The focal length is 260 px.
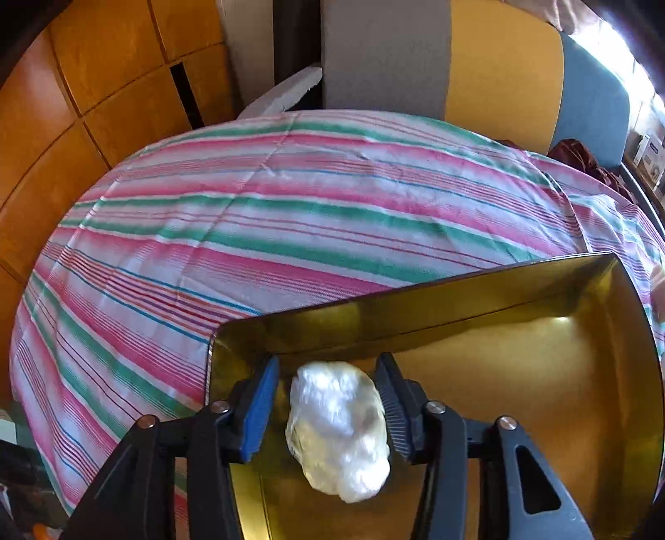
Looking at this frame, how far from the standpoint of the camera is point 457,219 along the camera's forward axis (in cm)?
18.1

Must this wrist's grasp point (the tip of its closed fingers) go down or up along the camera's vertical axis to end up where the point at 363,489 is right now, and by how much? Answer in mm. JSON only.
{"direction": "down", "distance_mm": 40}

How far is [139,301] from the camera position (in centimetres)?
17.5

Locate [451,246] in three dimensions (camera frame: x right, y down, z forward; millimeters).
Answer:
(90, -32, 169)

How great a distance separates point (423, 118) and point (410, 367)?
11.32 inches

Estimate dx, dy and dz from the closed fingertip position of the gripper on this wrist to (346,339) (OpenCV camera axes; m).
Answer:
(0.010, -0.008, 0.004)

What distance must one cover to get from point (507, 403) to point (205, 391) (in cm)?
15.8

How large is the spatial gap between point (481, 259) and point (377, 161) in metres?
0.136

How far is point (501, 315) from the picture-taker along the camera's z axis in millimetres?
138

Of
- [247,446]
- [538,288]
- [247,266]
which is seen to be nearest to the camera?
[247,446]

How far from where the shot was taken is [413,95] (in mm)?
548

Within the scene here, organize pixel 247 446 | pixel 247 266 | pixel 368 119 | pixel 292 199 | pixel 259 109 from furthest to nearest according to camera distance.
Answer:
pixel 259 109
pixel 368 119
pixel 292 199
pixel 247 266
pixel 247 446

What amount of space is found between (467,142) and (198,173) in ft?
1.067

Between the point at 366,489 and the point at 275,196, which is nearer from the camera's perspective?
the point at 366,489

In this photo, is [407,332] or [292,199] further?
[292,199]

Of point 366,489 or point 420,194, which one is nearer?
point 366,489

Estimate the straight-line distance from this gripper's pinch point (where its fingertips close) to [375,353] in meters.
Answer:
0.028

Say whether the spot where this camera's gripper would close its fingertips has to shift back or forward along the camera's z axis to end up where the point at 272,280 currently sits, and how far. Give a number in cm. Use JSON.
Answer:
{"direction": "forward", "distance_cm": 4.1}

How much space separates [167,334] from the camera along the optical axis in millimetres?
159

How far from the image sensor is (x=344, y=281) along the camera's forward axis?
0.165 meters

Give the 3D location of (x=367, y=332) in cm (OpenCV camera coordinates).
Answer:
(2.1, 2.2, 13.0)

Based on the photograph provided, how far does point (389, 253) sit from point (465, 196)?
10.2 cm

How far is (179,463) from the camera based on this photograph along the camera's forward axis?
0.113 meters

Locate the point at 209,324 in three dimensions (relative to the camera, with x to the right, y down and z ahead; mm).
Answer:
(-80, 23, 159)

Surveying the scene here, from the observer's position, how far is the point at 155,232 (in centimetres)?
21.6

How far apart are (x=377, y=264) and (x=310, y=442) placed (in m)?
0.118

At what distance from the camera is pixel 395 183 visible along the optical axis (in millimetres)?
207
